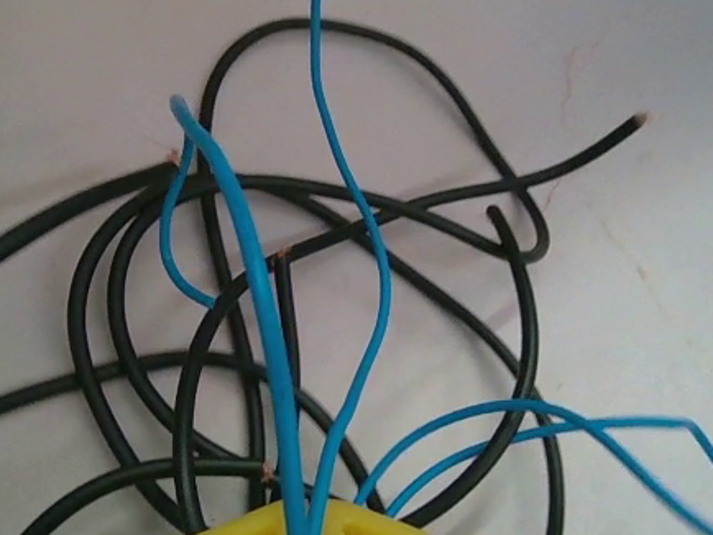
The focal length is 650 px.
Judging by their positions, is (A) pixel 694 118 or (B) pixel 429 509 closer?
(B) pixel 429 509

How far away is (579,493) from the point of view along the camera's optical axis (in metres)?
0.149

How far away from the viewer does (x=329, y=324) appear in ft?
0.460

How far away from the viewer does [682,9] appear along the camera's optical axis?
26.6 cm

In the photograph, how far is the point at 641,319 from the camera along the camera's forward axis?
0.182 m

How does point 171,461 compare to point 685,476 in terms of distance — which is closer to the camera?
point 171,461

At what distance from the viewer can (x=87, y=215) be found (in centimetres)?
12.7

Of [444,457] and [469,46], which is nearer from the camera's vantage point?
[444,457]

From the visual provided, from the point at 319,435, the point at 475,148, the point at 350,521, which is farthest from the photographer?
the point at 475,148

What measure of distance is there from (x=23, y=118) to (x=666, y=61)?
0.714ft

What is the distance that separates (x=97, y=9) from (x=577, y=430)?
5.96 inches

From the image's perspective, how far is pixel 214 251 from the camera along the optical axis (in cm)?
13.3

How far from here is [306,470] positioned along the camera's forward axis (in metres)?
0.124

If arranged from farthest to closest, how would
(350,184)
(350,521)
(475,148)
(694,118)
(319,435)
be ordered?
1. (694,118)
2. (475,148)
3. (350,184)
4. (319,435)
5. (350,521)

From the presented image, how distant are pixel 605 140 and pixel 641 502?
107 millimetres

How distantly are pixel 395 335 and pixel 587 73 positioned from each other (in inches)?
5.02

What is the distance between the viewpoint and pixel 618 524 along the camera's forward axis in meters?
0.150

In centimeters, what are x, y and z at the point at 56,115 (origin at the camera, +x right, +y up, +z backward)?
(-6.4, 3.2, -13.3)

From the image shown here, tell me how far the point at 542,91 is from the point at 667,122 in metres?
0.052

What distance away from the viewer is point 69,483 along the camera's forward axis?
106 mm

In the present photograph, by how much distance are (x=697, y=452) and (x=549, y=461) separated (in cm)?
5.0

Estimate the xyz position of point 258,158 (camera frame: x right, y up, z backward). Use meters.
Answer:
(-0.023, 0.025, -0.151)

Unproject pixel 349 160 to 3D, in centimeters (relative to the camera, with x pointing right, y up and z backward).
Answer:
(-0.2, 2.7, -16.2)
